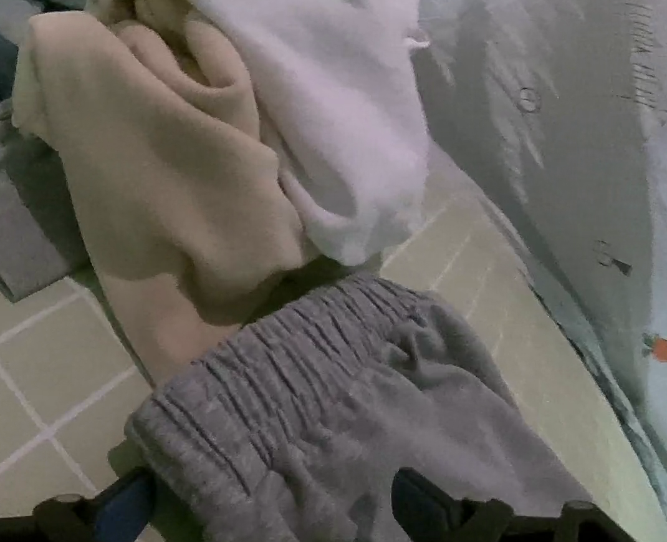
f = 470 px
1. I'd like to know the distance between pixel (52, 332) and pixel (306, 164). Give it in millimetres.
Straight line: 121 mm.
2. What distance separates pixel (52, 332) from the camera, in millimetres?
Somewhere near 140 mm.
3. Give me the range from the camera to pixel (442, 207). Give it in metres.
0.465 m from the camera.
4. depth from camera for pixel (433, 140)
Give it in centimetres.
56.0 cm or so.
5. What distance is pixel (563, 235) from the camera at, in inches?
About 19.7 in.
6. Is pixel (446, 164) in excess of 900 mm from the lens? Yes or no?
No.
